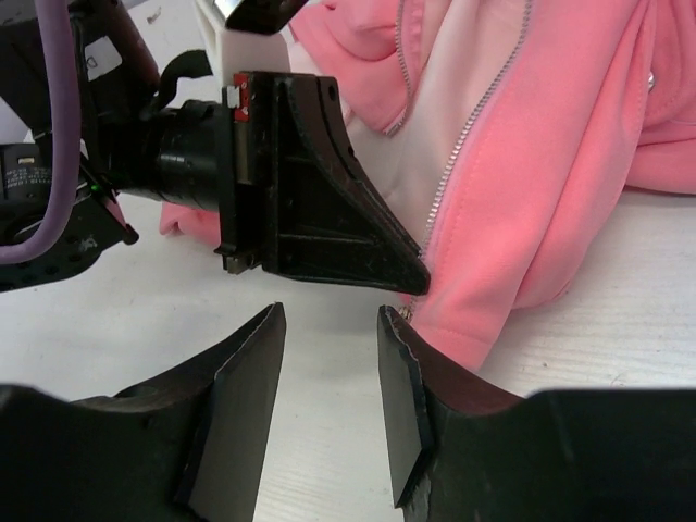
From this vantage point, how far off is the surface at column 346, row 355?
Answer: 0.288 m.
Can you tell how much farther the camera is from the surface at column 238, row 323 than from the surface at column 190, row 106?
Answer: 0.117 m.
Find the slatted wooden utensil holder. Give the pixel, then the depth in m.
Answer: Slatted wooden utensil holder not visible.
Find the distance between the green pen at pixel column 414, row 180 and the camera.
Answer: Not in view.
